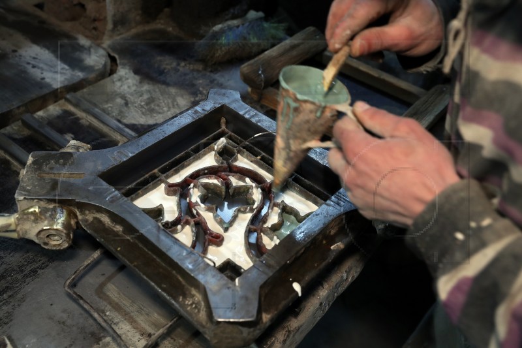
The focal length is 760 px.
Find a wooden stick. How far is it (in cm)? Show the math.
Position in the image: (335, 66)
Endpoints: (323, 86), (349, 42)
Size in the image = √((349 − 323)² + (86 − 42)²) = 51 px
Actual size ≈ 5.7 cm
Depth = focal length × actual size / size in the image = 760 × 5.7 / 51 = 84.9 cm
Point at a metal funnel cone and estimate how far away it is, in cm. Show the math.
Position in the image: (303, 116)
Endpoints: (276, 188), (318, 69)
Size in the image = √((318 − 276)² + (188 − 69)²) = 126 px
Actual size ≈ 14.1 cm
Depth = focal length × actual size / size in the image = 760 × 14.1 / 126 = 85.0 cm
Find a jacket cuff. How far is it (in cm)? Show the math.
Position in the image: (454, 226)
Endpoints: (420, 255), (488, 199)
Size in the image = √((488 − 420)² + (255 − 199)²) = 88 px
Actual size ≈ 8.4 cm
Depth = focal length × actual size / size in the image = 760 × 8.4 / 88 = 72.5 cm
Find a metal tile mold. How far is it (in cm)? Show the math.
Position in the image: (203, 191)
Endpoints: (29, 160), (339, 254)
Size in the image = √((339 − 29)² + (254 − 160)²) = 324 px
Actual size ≈ 40.6 cm
Depth = focal length × actual size / size in the image = 760 × 40.6 / 324 = 95.2 cm
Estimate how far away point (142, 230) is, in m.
0.888
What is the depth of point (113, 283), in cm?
94.8
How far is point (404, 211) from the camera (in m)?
0.763
